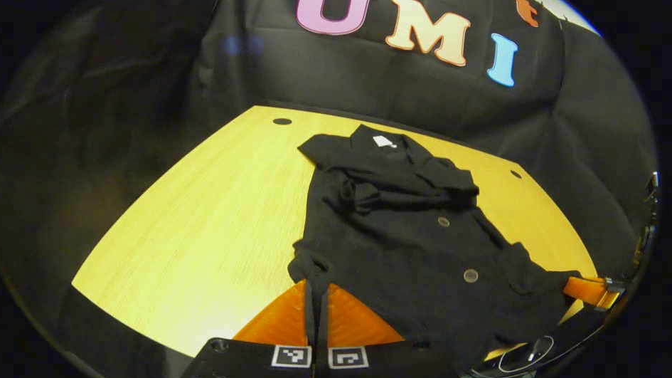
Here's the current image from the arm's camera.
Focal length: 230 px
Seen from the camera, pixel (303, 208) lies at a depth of 30.8 cm.
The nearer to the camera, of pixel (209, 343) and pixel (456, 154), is pixel (209, 343).
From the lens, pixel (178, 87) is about 57.6 cm away.
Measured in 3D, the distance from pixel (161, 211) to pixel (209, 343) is 26.8 cm.
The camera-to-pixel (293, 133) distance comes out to 54.6 cm.
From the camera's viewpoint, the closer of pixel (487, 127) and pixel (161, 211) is pixel (161, 211).
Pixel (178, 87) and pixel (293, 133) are 51.0 cm apart.
